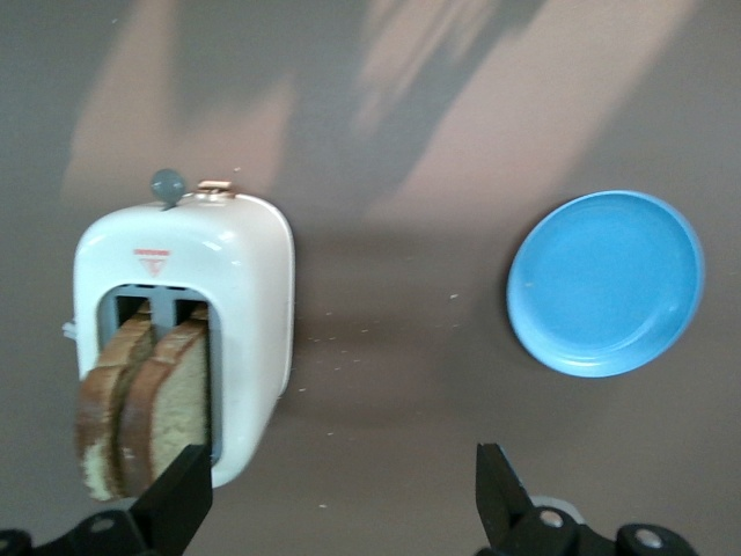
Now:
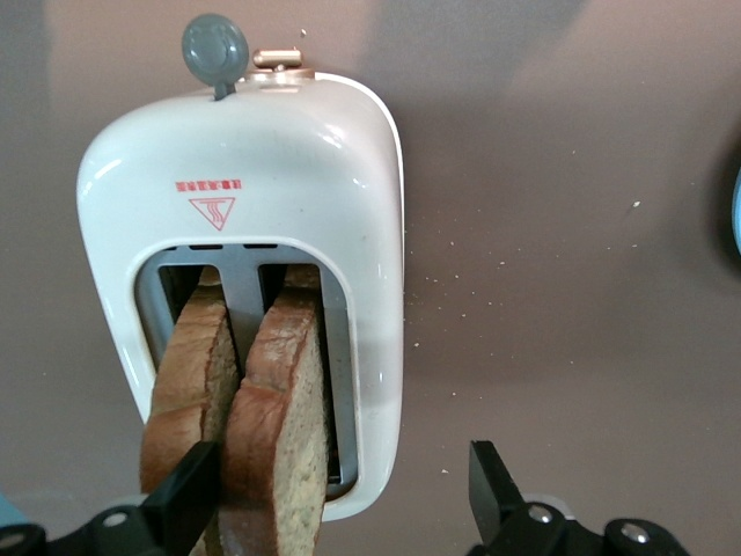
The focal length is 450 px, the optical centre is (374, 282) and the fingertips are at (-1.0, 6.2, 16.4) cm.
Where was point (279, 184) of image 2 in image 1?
[190, 256]
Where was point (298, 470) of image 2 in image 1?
[175, 420]
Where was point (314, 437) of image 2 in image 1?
[192, 409]
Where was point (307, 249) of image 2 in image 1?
[202, 292]
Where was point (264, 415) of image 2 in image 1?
[155, 372]
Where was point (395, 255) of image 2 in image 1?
[258, 303]
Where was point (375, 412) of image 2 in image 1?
[237, 402]
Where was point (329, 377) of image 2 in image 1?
[210, 377]
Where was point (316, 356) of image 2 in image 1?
[201, 358]
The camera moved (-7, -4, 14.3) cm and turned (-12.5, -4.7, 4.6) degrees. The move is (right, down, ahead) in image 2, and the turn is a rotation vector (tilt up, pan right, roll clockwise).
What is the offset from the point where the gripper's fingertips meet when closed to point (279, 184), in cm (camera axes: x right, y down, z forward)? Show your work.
Same point in image 1: (190, 256)
Lens distortion: small
Corrected for the turn = (190, 256) rotated by (12.5, 4.7, -4.6) degrees = (221, 171)
Parallax in x = 221 - 279 = -58 px
Pixels from centre = 221 - 374 = -153 px
Depth = (focal length · move right - pixels from centre · move ahead) / parallax = (450 · (-7) - (-153) · 14.3) / (-58) = (-3150 - (-2187.9)) / (-58) = -962.1 / (-58) = 16.6 cm
Right of the camera = (x - centre x) · depth / focal length = (279 - 374) · 16.6 / 450 = -3.5 cm
Down from the camera = (y - centre y) · depth / focal length = (184 - 282) · 16.6 / 450 = -3.6 cm
From the fingertips = (right, down, depth) - fingertips = (-3.5, -3.6, 16.6) - (-1.0, 6.2, 16.4) = (-2.5, -9.8, 0.2) cm
Between the fingers? no
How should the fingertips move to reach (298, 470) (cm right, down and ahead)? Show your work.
Same point in image 1: (175, 420)
Lens distortion: small
Corrected for the turn = (175, 420) rotated by (12.5, 4.7, -4.6) degrees = (232, 328)
Parallax in y = 328 - 470 = -142 px
Pixels from centre = 328 - 282 = 46 px
Depth = (focal length · move down - pixels from centre · move ahead) / parallax = (450 · (-4) - 46 · 14.3) / (-142) = (-1800 - 657.8) / (-142) = -2457.8 / (-142) = 17.3 cm
Right of the camera = (x - centre x) · depth / focal length = (298 - 374) · 17.3 / 450 = -2.9 cm
Down from the camera = (y - centre y) · depth / focal length = (470 - 282) · 17.3 / 450 = 7.2 cm
From the fingertips = (right, down, depth) - fingertips = (-2.9, 7.2, 17.3) - (-1.0, 6.2, 16.4) = (-1.9, 1.0, 0.9) cm
Between the fingers? maybe
